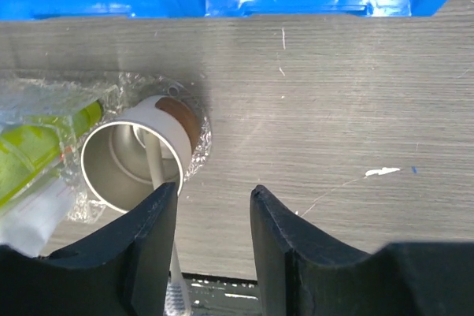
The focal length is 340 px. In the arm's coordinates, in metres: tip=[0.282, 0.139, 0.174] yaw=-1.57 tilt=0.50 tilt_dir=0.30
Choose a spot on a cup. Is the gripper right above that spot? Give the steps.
Cup: pixel (114, 158)
Where the gripper would land: (244, 99)
Gap right in the image ≈ -0.105 m
Gap up in the image ≈ -0.043 m
Image right, in the arm's axes = (cos(yaw), sin(yaw)) = (cos(-1.57), sin(-1.57)) = (0.001, -1.000)
Image up, in the arm's axes = (-sin(yaw), cos(yaw)) = (1.000, 0.001)
Move = gap right × image right + gap up × image up = -0.105 × (0.001, -1.000) + (-0.043) × (1.000, 0.001) = (-0.043, 0.105) m
Target = tip + move = (0.282, 0.139) + (-0.043, 0.105) = (0.239, 0.244) m
Distance to move = √((-0.043)² + 0.105²) = 0.113 m
Lined up (within 0.02 m)? 0.113 ≥ 0.02, so no
